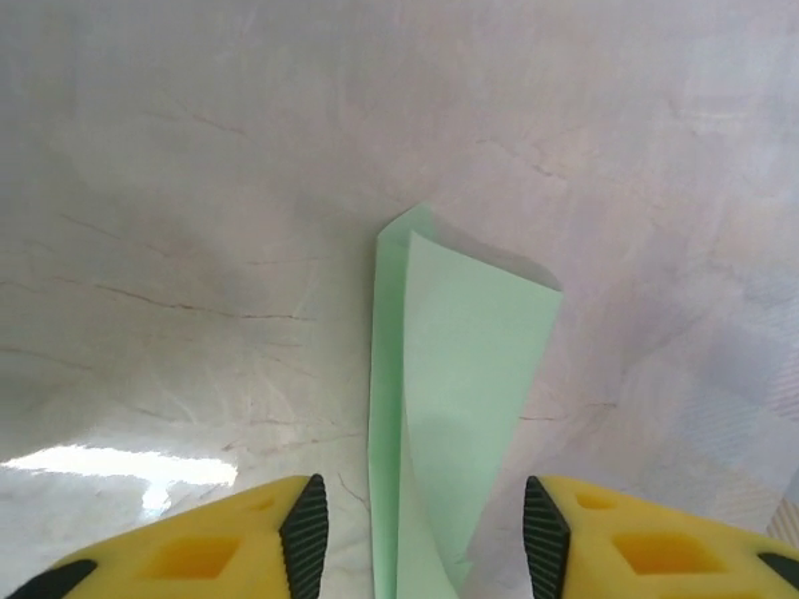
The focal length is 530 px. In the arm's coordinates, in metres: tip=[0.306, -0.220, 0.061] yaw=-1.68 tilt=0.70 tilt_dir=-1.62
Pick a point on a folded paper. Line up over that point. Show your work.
Folded paper: pixel (454, 384)
Spot straight below the gripper: (300, 393)
Error right in the image ≈ 0.048 m
Error up in the image ≈ -0.017 m
Image right, in the arm's axes = (cos(yaw), sin(yaw)) = (cos(-1.68), sin(-1.68)) = (-0.109, -0.994)
Image up, in the arm's axes = (-sin(yaw), cos(yaw)) = (0.994, -0.109)
Move = error right · image right + error up · image up = 0.048 · (-0.109, -0.994) + (-0.017) · (0.994, -0.109) = (-0.022, -0.046) m
New position = tip + move = (0.306, -0.220) + (-0.022, -0.046) = (0.284, -0.266) m
Distance to move = √((-0.022)² + (-0.046)²) = 0.051 m
Lined up to begin with (within 0.02 m)? 0.051 ≥ 0.02, so no
